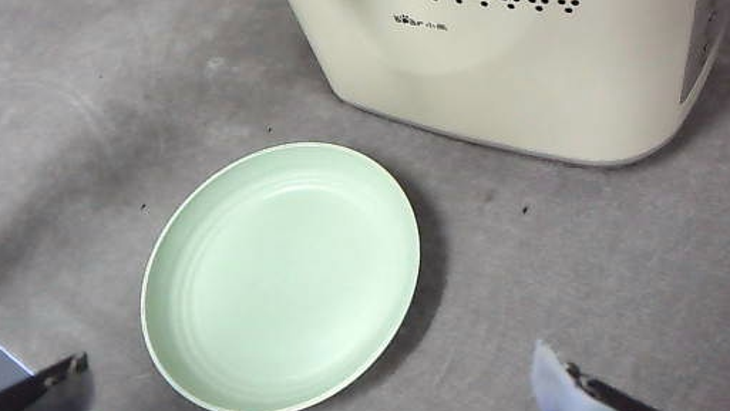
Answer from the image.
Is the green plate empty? Yes, it's empty.
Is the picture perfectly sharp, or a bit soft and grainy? A bit soft and grainy.
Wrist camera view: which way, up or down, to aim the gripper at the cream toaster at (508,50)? In the picture, up.
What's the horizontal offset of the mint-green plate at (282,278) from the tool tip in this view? Around 1.0 inches to the left.
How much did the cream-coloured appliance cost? The photo doesn't show a price, so I can't tell what it cost.
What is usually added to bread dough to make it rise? Yeast.
